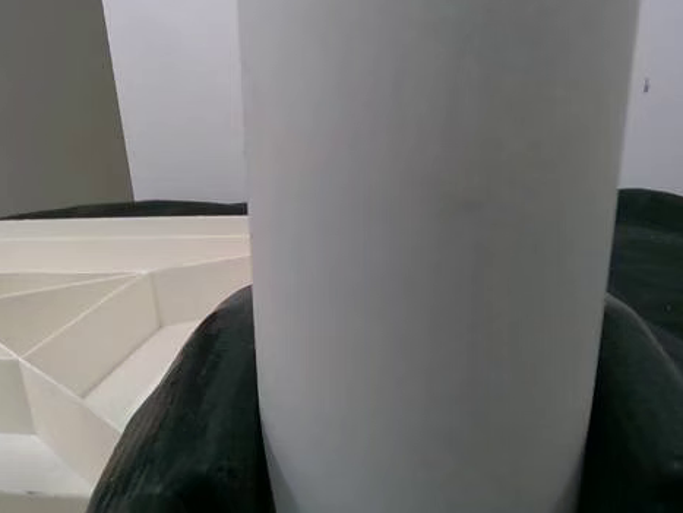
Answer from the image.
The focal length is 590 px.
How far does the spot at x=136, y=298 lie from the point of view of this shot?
36.1 centimeters
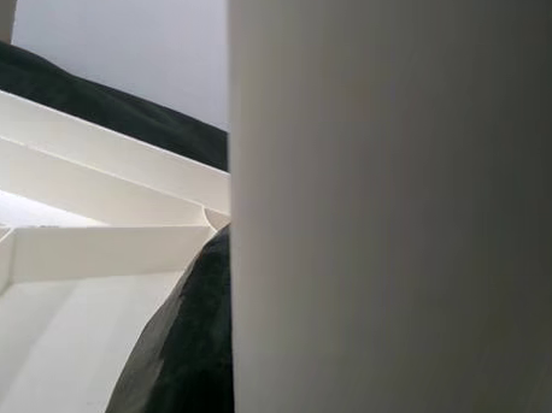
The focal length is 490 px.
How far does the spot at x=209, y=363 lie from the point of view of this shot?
6.7 centimeters
